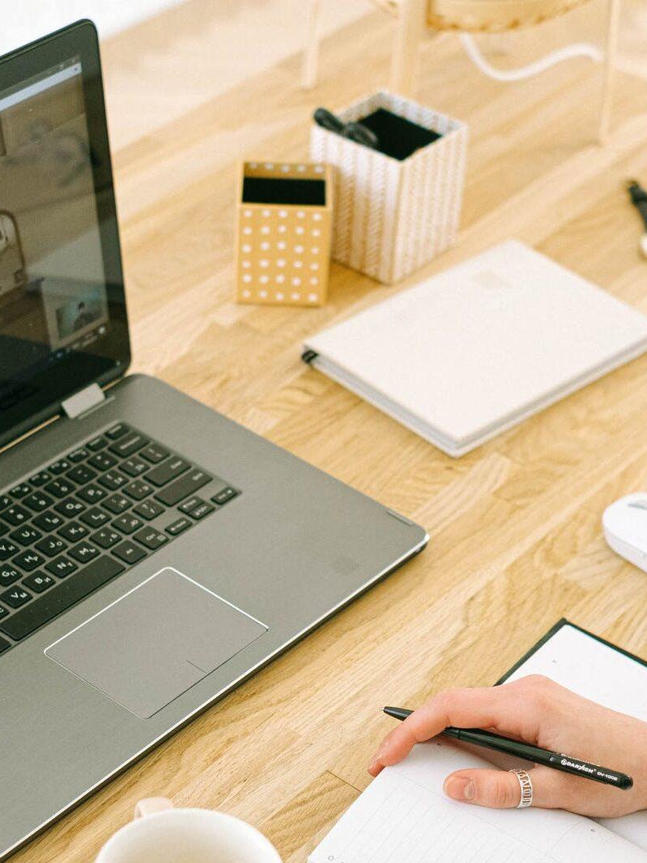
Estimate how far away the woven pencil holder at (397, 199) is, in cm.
133.9
